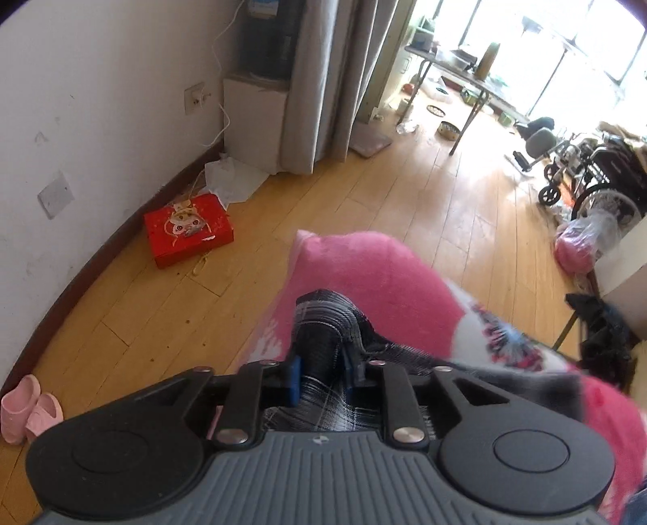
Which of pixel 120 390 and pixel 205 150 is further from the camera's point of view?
pixel 205 150

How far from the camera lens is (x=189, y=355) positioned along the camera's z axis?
67.2 cm

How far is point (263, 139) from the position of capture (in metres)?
0.93

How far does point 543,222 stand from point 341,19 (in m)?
1.51

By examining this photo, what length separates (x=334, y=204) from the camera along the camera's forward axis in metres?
1.04

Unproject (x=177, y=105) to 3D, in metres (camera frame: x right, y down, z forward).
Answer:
(-0.398, -0.475, 0.677)

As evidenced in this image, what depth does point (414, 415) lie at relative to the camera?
66 mm

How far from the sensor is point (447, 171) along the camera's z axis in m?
1.36

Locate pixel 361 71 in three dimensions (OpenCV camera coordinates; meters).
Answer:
(0.129, -0.660, 0.809)

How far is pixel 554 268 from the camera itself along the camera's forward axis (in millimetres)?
1203

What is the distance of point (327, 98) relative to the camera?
866 millimetres

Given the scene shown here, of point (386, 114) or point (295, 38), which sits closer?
point (295, 38)

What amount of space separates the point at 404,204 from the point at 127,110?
99.2cm

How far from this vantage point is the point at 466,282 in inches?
39.54

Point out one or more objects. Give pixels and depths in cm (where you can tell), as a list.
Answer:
- yellow wooden floor (364, 210): 106.1 cm
- folding table (465, 77): 104.3 cm
- red box (188, 229): 78.4 cm
- wheelchair (599, 174)
- white wall (101, 101): 45.1 cm

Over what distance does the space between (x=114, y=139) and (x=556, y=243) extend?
6.175 ft

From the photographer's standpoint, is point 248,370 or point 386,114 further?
point 386,114

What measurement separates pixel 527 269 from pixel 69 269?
167.6 centimetres
